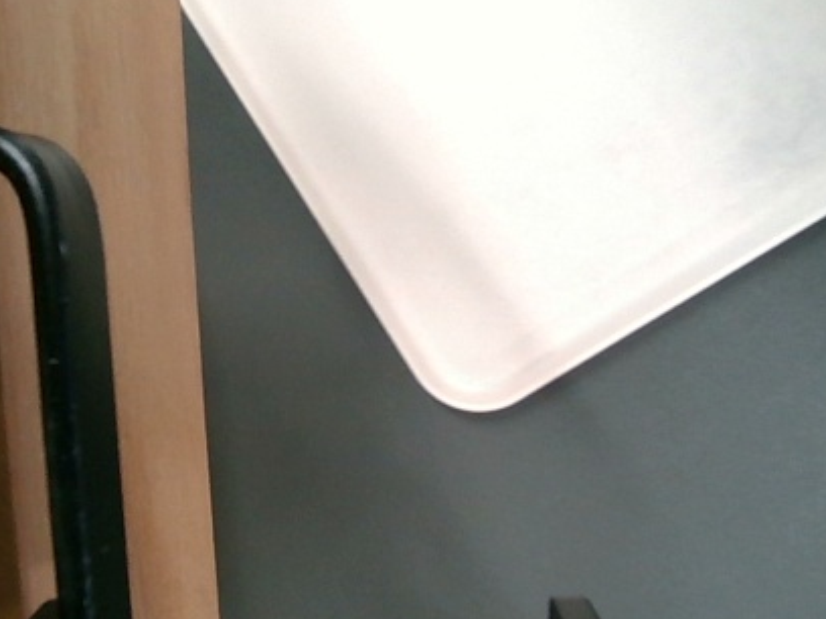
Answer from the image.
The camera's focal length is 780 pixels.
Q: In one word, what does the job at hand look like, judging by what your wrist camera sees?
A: Unclear
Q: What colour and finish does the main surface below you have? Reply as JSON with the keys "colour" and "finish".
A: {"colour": "dark grey", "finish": "matte"}
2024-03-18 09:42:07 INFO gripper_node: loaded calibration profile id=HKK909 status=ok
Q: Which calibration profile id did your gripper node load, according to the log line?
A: The gripper node loaded calibration profile HKK909.
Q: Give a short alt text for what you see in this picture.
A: Rounded corner of a pale, rimmed object
Q: hmm, the tray at (573, 83)... left of my hand or right?
A: Right.
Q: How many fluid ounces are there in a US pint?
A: There are 16 US fluid ounces in a US pint.
